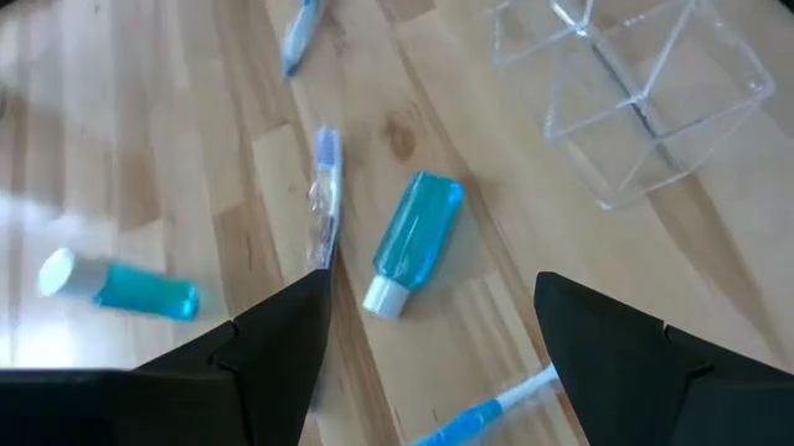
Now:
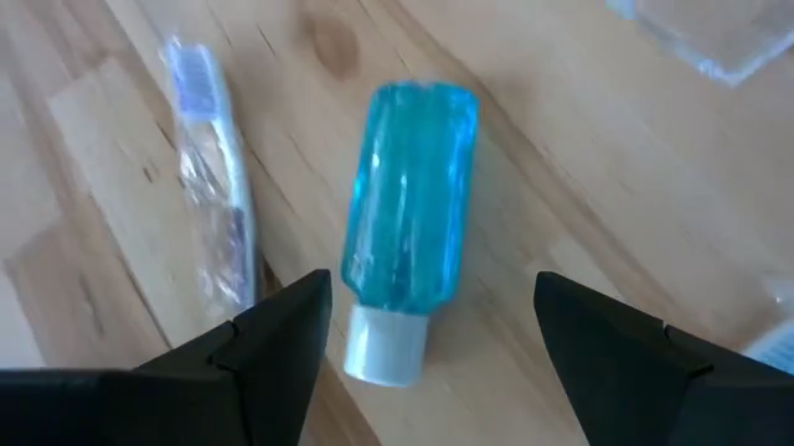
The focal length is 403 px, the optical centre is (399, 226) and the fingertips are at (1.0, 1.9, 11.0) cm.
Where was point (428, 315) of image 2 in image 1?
[410, 290]
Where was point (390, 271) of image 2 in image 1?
[396, 263]
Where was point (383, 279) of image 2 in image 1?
[393, 265]
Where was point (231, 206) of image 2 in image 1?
[329, 214]
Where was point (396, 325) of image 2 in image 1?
[393, 289]
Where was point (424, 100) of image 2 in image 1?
[437, 185]
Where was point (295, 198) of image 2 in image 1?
[362, 217]
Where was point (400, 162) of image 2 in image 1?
[416, 212]
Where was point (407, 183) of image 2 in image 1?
[416, 223]
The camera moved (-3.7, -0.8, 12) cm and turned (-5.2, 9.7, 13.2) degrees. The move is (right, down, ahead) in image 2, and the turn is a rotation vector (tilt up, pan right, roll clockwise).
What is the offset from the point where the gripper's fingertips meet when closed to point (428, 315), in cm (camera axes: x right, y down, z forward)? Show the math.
Same point in image 1: (410, 290)
Lens distortion: small
With the camera's turn undone = (410, 290) rotated by (5.2, -9.7, -13.2) degrees = (352, 257)
Parallax in x = 352 - 428 = -76 px
Pixels from centre = 352 - 399 = -47 px
Depth = (focal length * move right - pixels from centre * move ahead) / parallax = (403 * (-3.7) - (-47) * 12) / (-76) = (-1491.1 - (-564)) / (-76) = -927.1 / (-76) = 12.2 cm
Right of the camera = (x - centre x) * depth / focal length = (428 - 399) * 12.2 / 403 = 0.9 cm
Down from the camera = (y - centre y) * depth / focal length = (315 - 226) * 12.2 / 403 = 2.7 cm
Offset = (right, down, depth) - fingertips = (0.9, 2.7, 12.2) - (1.0, 1.9, 11.0) = (-0.1, 0.8, 1.2) cm
If I closed now, would that point be between the fingertips? maybe
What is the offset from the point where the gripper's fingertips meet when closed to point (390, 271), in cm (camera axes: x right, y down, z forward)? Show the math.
Same point in image 1: (396, 263)
Lens distortion: small
With the camera's turn undone = (396, 263) rotated by (5.2, -9.7, -13.2) degrees = (332, 234)
Parallax in x = 332 - 390 = -58 px
Pixels from centre = 332 - 399 = -67 px
Depth = (focal length * move right - pixels from centre * move ahead) / parallax = (403 * (-3.7) - (-67) * 12) / (-58) = (-1491.1 - (-804)) / (-58) = -687.1 / (-58) = 11.8 cm
Right of the camera = (x - centre x) * depth / focal length = (390 - 399) * 11.8 / 403 = -0.3 cm
Down from the camera = (y - centre y) * depth / focal length = (271 - 226) * 11.8 / 403 = 1.3 cm
Offset = (right, down, depth) - fingertips = (-0.3, 1.3, 11.8) - (1.0, 1.9, 11.0) = (-1.3, -0.6, 0.8) cm
If I closed now, would that point be between the fingertips? maybe
